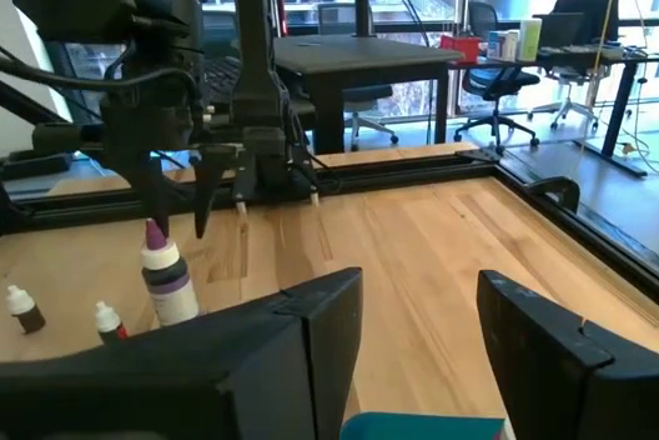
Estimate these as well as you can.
Input: If this camera image were flipped horizontally once, which side of the white cap near (20, 301) would the bottle near (167, 278) be on: left or right?
Output: left
Input: Relative to the gripper in the camera image, which side does the white cap near (20, 301) occupy, right or left?
Output: left
